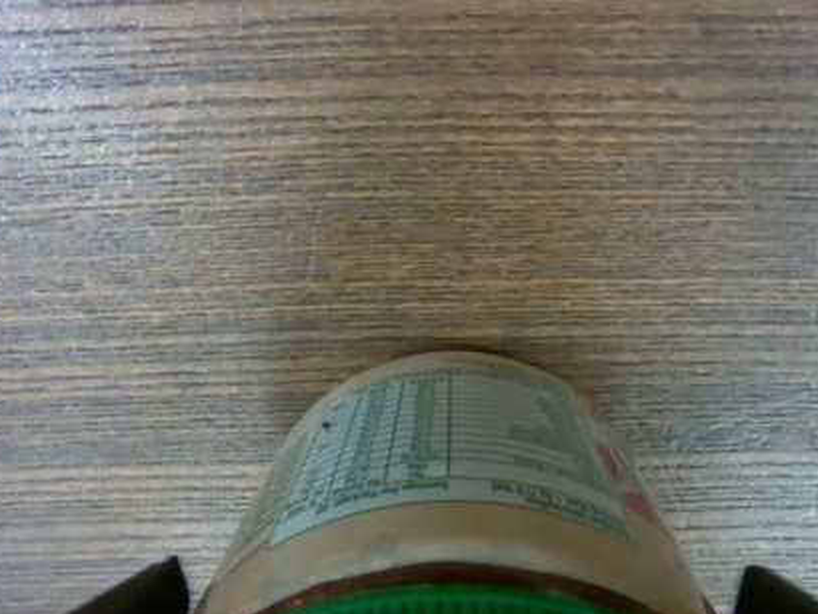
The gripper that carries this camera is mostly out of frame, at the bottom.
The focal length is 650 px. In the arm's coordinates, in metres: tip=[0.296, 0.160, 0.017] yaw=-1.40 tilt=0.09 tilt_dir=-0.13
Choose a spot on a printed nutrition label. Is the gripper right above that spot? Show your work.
Printed nutrition label: pixel (441, 437)
Where the gripper would land: (455, 491)
Offset right in the picture: about -0.003 m
Offset up in the picture: about 0.026 m
Picture right, in the arm's axes = (cos(yaw), sin(yaw)) = (cos(-1.40), sin(-1.40)) = (0.170, -0.985)
Picture up, in the arm's axes = (-sin(yaw), cos(yaw)) = (0.985, 0.170)
Move = offset right * picture right + offset up * picture up = -0.003 * (0.170, -0.985) + 0.026 * (0.985, 0.170) = (0.025, 0.007) m
Target = tip + move = (0.296, 0.160) + (0.025, 0.007) = (0.321, 0.167) m
Length of the move = sqrt(0.025^2 + 0.007^2) = 0.026 m
Lined up (within 0.02 m)? 0.026 >= 0.02, so no
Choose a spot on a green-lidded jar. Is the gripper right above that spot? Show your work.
Green-lidded jar: pixel (455, 581)
Where the gripper would land: (455, 491)
Offset right in the picture: about -0.001 m
Offset up in the picture: about 0.024 m (as if seen from straight overhead; perspective puts the point's pixel below the landing spot)
Picture right, in the arm's axes = (cos(yaw), sin(yaw)) = (cos(-1.40), sin(-1.40)) = (0.170, -0.985)
Picture up, in the arm's axes = (-sin(yaw), cos(yaw)) = (0.985, 0.170)
Move = offset right * picture right + offset up * picture up = -0.001 * (0.170, -0.985) + 0.024 * (0.985, 0.170) = (0.023, 0.005) m
Target = tip + move = (0.296, 0.160) + (0.023, 0.005) = (0.319, 0.165) m
Length of the move = sqrt(0.023^2 + 0.005^2) = 0.024 m
Lined up (within 0.02 m)? 0.024 >= 0.02, so no
